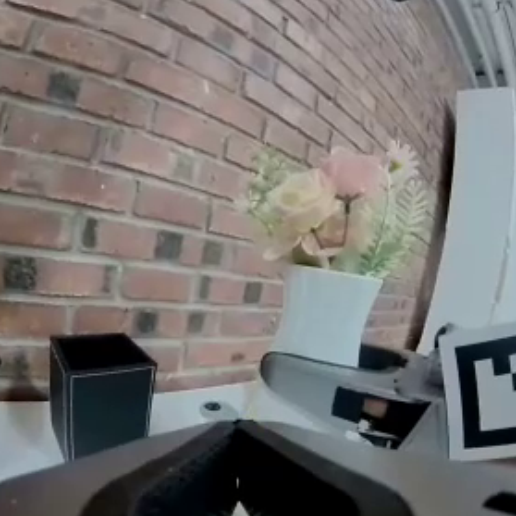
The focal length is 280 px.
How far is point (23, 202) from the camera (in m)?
0.281
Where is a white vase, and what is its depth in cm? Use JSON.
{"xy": [328, 304], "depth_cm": 17.9}
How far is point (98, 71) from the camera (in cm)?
29.2
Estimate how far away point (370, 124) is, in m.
0.636
